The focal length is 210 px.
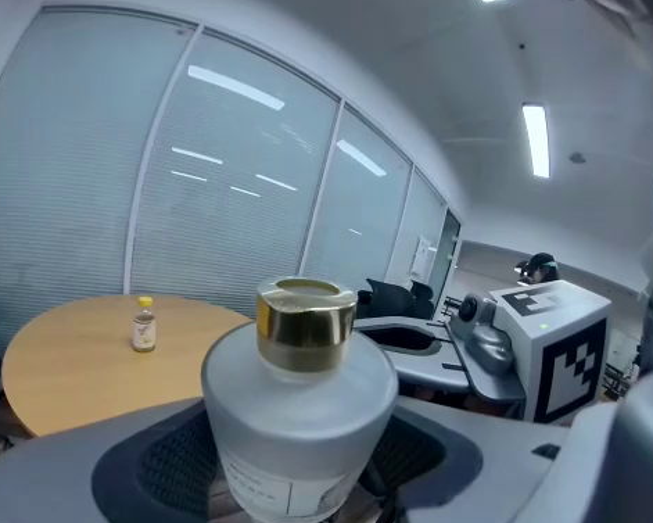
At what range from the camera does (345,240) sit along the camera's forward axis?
5.757 ft

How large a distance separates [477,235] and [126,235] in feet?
14.619

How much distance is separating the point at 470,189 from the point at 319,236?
11.268 ft

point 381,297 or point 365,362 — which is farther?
point 381,297

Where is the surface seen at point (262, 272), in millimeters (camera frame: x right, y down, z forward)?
(-419, 68, 1337)

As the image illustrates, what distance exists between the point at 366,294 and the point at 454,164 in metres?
3.038

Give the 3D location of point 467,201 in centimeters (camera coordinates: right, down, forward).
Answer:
(251.1, -110.9, 347.6)

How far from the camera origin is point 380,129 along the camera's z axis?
1773 millimetres

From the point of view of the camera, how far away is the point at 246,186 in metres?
1.175

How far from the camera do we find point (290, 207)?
1.387 metres

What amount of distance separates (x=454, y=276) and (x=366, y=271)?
9.066 feet

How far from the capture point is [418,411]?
0.058 m

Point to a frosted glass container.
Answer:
(298, 421)

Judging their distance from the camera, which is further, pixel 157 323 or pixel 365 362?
pixel 157 323

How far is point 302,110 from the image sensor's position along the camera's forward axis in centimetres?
131.3

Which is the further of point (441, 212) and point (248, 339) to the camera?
point (441, 212)

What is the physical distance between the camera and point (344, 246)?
1761 millimetres

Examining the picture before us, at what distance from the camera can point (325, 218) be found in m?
1.575
